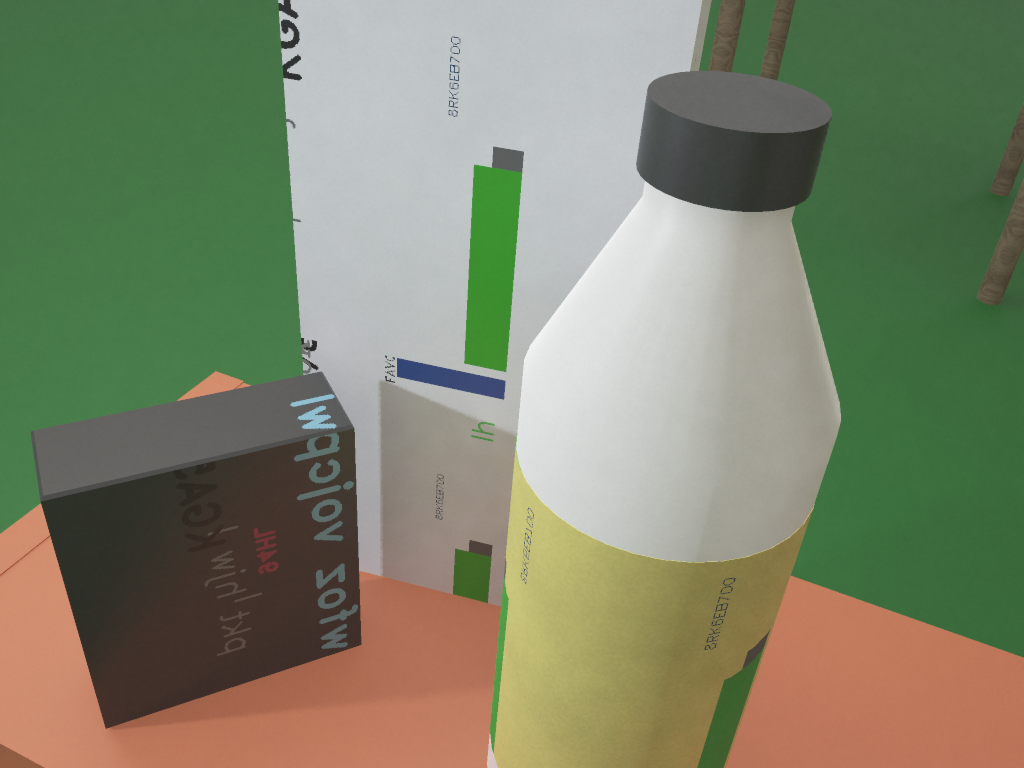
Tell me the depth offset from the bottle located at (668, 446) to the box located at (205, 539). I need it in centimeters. 7.7 centimeters
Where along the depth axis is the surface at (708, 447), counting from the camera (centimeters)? 16.3 centimeters
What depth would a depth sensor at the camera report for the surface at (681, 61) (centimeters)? 20.0 centimeters
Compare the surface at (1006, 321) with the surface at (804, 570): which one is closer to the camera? the surface at (804, 570)
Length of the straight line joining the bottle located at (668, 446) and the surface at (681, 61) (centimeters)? 8.7 centimeters
